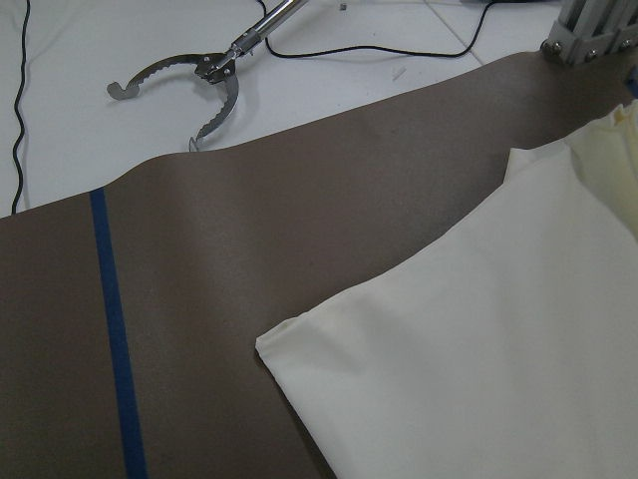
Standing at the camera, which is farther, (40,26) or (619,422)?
(40,26)

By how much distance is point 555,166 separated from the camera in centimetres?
31.7

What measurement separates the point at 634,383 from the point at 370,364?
13.6 cm

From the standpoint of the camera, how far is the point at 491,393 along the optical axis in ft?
0.786

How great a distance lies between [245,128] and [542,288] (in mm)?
348

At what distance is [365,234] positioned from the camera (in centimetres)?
29.8

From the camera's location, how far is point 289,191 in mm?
320

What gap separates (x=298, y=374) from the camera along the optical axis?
0.825 feet

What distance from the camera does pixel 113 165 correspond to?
0.485m

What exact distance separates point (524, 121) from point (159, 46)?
18.26 inches

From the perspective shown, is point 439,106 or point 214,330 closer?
point 214,330

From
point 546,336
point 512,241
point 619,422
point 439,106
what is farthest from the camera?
point 439,106

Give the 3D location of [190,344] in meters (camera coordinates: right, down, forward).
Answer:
(-0.073, 0.058, 0.264)

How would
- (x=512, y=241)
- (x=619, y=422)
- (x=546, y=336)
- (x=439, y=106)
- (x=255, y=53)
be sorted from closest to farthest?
(x=619, y=422), (x=546, y=336), (x=512, y=241), (x=439, y=106), (x=255, y=53)

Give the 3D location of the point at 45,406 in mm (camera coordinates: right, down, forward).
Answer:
(-148, 89, 250)

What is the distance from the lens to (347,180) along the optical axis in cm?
32.2

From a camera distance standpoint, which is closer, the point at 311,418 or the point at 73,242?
the point at 311,418

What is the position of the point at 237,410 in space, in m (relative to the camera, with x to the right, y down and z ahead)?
(-0.043, 0.088, 0.243)

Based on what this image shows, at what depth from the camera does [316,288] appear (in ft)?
0.915

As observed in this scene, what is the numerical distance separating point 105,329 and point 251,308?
8.7cm

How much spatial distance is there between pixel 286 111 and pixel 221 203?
0.757 feet

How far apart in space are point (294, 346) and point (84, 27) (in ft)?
1.937

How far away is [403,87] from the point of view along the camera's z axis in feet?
1.718
